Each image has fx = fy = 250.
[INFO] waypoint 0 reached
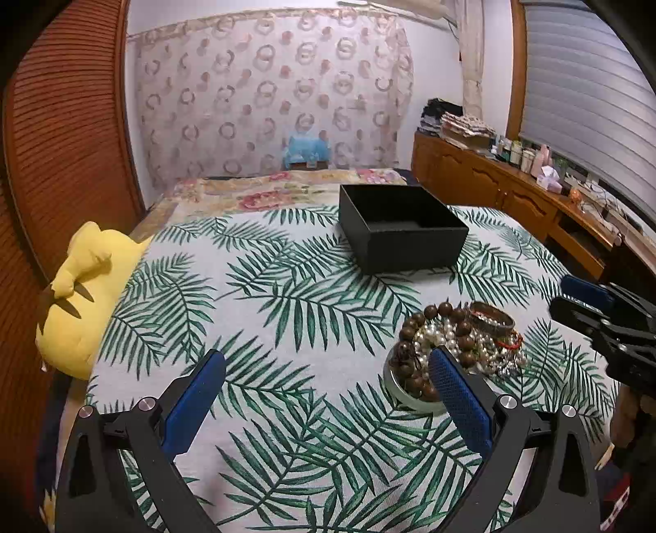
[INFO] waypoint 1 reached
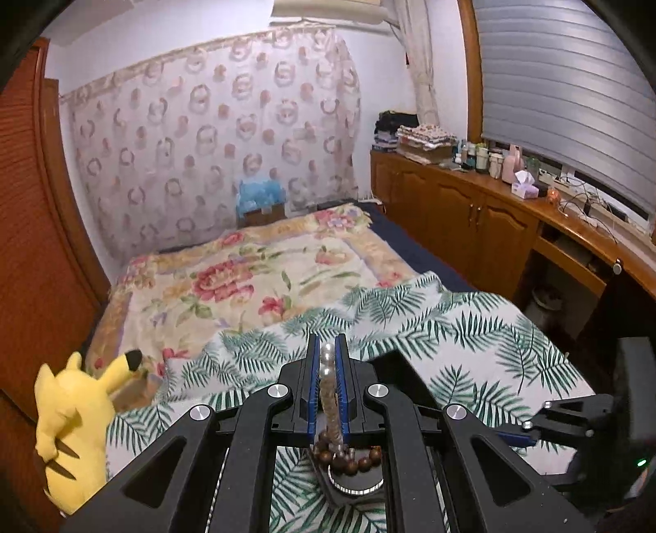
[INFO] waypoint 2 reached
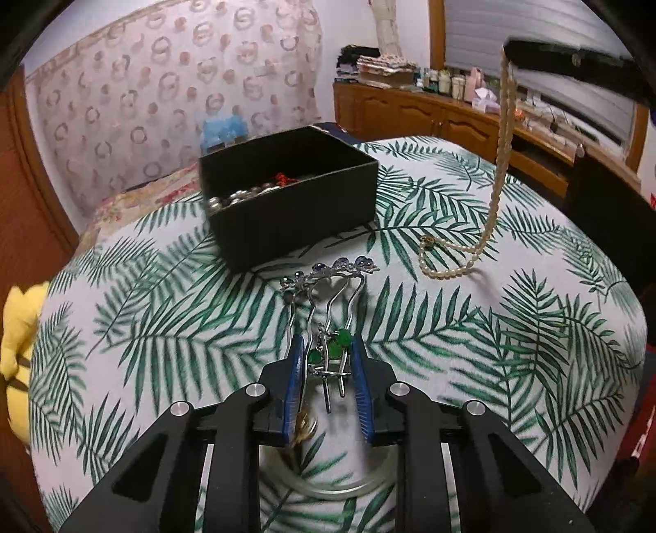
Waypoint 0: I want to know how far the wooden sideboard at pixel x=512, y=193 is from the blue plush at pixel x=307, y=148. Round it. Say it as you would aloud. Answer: one hundred fifty-five centimetres
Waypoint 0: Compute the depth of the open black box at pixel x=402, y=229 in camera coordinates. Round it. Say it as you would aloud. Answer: twenty-four centimetres
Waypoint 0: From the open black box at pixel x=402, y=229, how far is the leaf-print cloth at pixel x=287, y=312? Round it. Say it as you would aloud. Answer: fourteen centimetres
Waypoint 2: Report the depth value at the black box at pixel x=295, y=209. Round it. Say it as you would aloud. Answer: seventeen centimetres
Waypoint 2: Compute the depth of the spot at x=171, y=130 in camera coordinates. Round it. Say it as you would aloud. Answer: one hundred thirty-seven centimetres
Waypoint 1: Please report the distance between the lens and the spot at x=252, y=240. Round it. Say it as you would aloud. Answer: one hundred twenty-one centimetres
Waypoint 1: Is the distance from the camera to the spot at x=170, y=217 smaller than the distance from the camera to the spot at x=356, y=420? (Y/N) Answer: N
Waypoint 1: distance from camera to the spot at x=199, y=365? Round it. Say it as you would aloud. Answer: fifty-five centimetres
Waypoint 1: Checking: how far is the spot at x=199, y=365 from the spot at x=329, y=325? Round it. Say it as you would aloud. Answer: thirty-eight centimetres
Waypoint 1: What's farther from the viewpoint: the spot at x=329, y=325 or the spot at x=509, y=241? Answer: the spot at x=509, y=241
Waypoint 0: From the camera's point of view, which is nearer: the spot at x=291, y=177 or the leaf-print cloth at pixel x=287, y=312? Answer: the leaf-print cloth at pixel x=287, y=312
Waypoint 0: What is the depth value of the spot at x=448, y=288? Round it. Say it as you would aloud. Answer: twenty-six centimetres
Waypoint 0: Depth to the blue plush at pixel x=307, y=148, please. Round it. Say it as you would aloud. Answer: one hundred eighty-six centimetres
